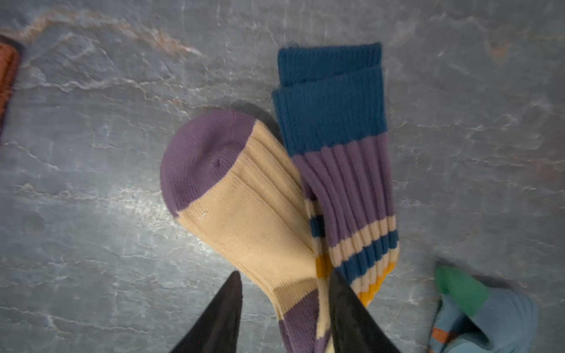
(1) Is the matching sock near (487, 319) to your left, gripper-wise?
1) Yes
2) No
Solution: 2)
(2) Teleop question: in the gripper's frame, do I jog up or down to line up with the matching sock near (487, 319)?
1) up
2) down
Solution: 2)
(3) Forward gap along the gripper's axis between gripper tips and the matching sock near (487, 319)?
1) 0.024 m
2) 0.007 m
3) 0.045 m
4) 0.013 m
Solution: 1)
